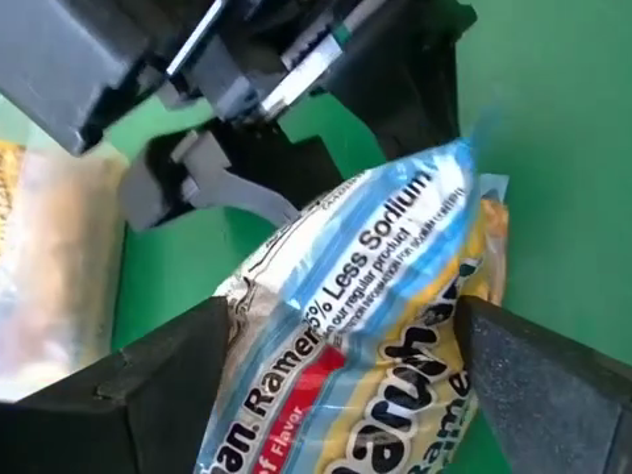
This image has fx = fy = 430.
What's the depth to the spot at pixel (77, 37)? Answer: 82 millimetres.
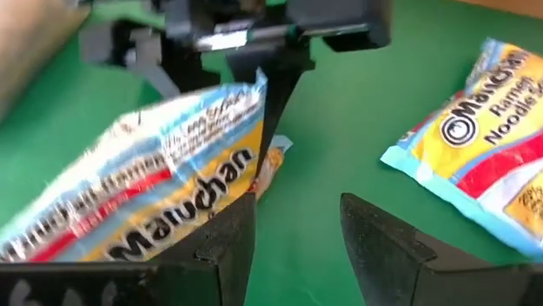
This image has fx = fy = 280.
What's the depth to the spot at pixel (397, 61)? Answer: 238 millimetres.
